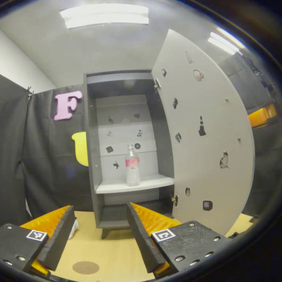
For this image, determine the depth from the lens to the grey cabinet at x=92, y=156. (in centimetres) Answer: 49.0 cm
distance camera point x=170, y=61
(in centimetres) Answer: 40.2 cm
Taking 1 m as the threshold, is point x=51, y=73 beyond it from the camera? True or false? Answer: true
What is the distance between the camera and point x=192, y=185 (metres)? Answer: 0.392 m
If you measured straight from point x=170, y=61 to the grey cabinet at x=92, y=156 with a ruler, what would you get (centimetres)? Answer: 56.3 cm
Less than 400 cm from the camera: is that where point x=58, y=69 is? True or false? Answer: true
